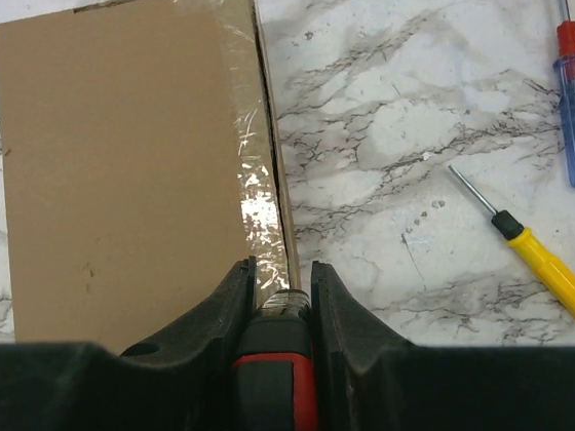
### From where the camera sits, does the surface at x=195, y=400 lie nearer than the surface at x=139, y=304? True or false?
True.

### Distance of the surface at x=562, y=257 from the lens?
Approximately 27.7 cm.

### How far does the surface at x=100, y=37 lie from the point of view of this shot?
Approximately 27.3 cm.

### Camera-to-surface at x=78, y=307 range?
Approximately 25.4 cm.

